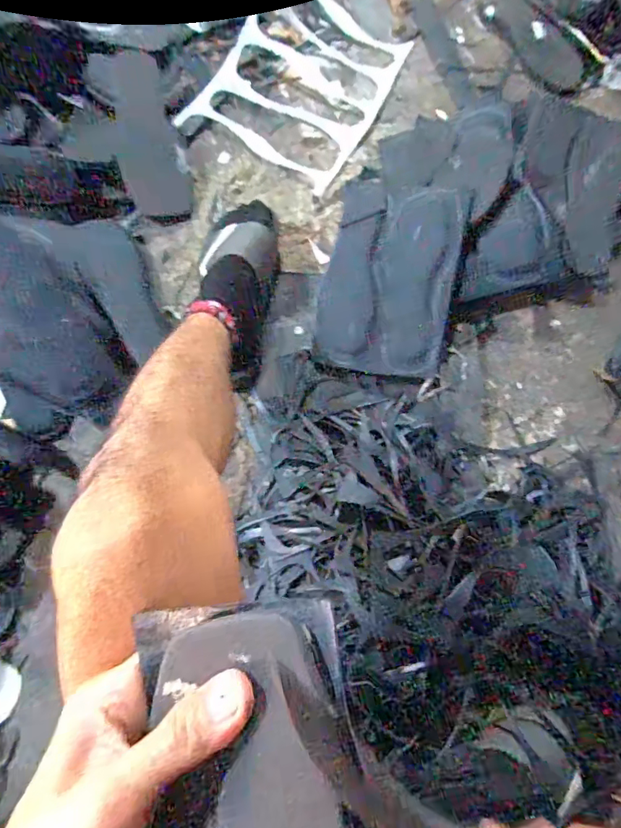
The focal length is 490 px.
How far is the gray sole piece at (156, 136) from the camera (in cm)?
71.2
